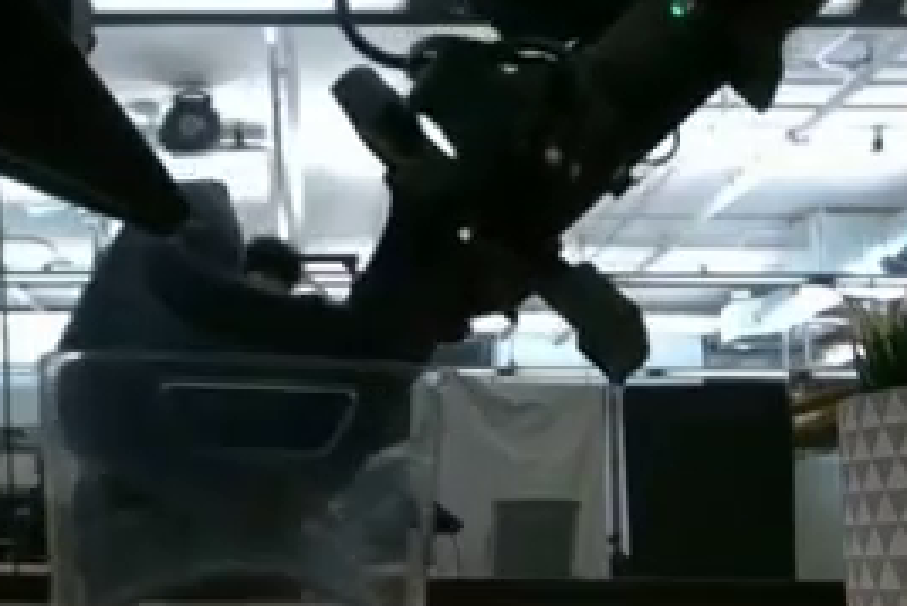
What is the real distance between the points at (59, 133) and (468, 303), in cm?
28.0
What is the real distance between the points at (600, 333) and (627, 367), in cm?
3.3
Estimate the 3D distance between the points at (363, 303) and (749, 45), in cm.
18.7
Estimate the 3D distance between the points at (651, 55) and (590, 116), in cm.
7.4
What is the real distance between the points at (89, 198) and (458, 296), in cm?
23.9
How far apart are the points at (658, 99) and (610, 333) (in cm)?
10.9
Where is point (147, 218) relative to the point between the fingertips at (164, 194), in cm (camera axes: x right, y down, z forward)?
-0.6, 0.2, 1.7
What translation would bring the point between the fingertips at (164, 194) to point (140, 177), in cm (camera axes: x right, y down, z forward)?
-0.2, 0.1, -2.1
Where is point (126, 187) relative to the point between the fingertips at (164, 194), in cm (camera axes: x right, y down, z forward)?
-0.5, 0.3, -2.1
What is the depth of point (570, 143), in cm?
39.5
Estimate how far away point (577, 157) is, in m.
0.405
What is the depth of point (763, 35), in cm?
44.6
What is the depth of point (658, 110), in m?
0.452
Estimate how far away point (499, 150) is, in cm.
40.6
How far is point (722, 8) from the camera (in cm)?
44.5
